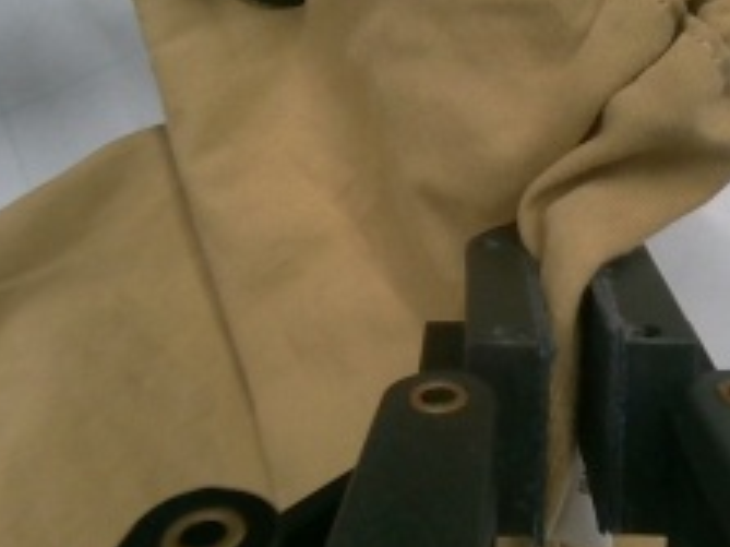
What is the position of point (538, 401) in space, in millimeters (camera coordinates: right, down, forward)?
(18, 13, 73)

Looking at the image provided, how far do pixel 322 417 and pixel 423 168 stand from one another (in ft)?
0.176

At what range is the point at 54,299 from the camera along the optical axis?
19.7 cm

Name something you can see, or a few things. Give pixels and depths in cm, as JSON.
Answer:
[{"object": "garment", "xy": [479, 96], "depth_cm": 9.4}]

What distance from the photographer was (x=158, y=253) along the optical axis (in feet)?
0.645

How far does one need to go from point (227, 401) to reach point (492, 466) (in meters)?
0.119

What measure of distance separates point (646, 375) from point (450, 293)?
43 millimetres

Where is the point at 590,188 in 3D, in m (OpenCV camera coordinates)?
(0.029, -0.011, 0.089)

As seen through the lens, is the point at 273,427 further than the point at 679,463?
Yes

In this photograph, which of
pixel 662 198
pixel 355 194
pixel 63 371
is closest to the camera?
pixel 662 198

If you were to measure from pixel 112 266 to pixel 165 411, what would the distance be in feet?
0.150

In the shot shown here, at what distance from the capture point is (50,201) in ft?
0.684

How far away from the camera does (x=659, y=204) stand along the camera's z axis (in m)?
0.088

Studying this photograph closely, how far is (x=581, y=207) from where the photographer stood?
0.088 meters

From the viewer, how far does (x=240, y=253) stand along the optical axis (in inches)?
5.60

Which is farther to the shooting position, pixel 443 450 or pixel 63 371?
pixel 63 371

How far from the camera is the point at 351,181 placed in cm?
13.2

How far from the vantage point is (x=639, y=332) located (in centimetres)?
7.3
